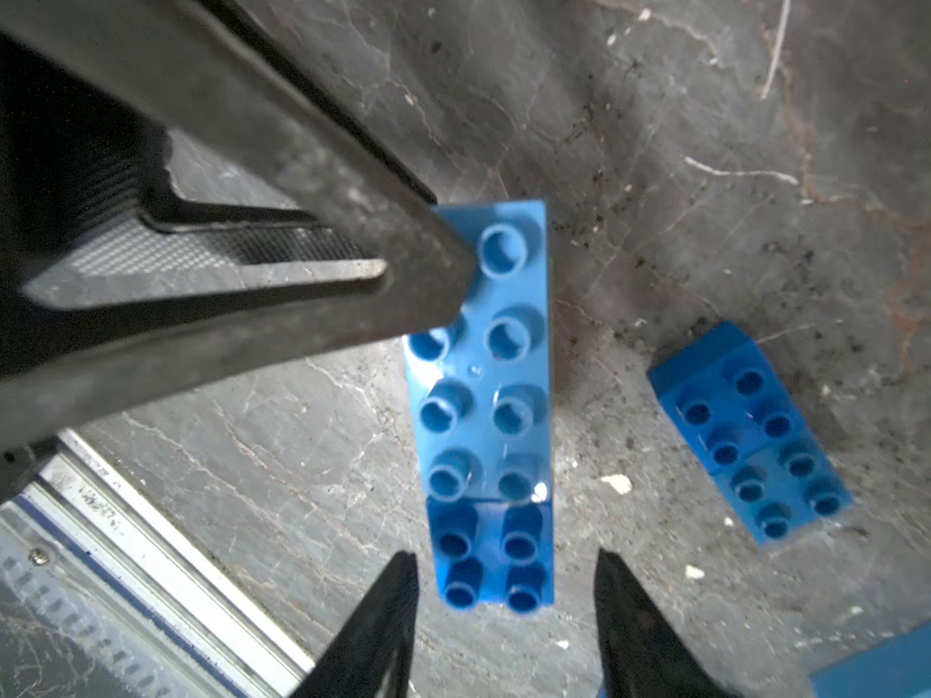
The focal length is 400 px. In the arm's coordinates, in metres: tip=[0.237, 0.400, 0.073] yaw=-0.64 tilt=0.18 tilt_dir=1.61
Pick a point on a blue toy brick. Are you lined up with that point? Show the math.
Blue toy brick: at (724, 398)
Going straight down, the gripper lands at: (515, 567)
Gap right in the image ≈ 0.059 m
Gap up in the image ≈ 0.025 m
Image right, in the arm's axes = (cos(yaw), sin(yaw)) = (cos(-0.64), sin(-0.64)) = (0.802, -0.597)
Image up, in the arm's axes = (-sin(yaw), cos(yaw)) = (0.597, 0.802)
Move = gap right × image right + gap up × image up = 0.059 × (0.802, -0.597) + 0.025 × (0.597, 0.802) = (0.062, -0.015) m
Goal = tip + move = (0.237, 0.400) + (0.062, -0.015) = (0.299, 0.385) m
Distance to move = √(0.062² + (-0.015)²) = 0.064 m
Lined up (within 0.02 m)? 0.064 ≥ 0.02, so no
